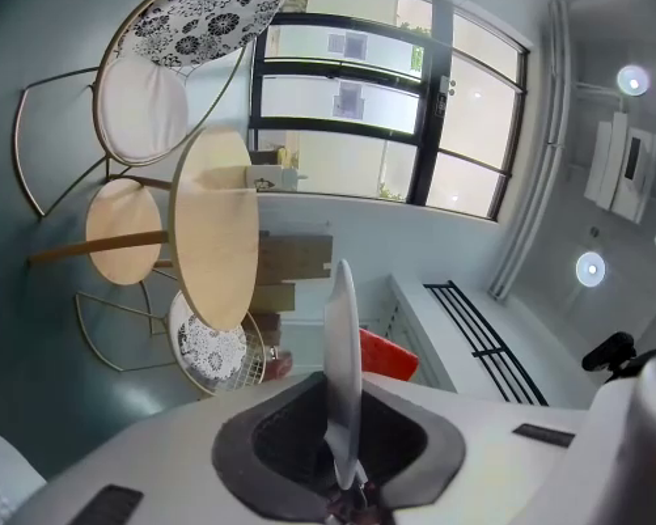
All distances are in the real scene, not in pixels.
What's the distance between the point at <265, 229> and the point at <496, 368>? No need to be exact. about 3.5 m
So how far away from us is the point at <265, 229> in this picture? No need to be exact. about 2.7 m
Who's closer to the camera, the point at <504, 275> or the point at <163, 232>? the point at <163, 232>
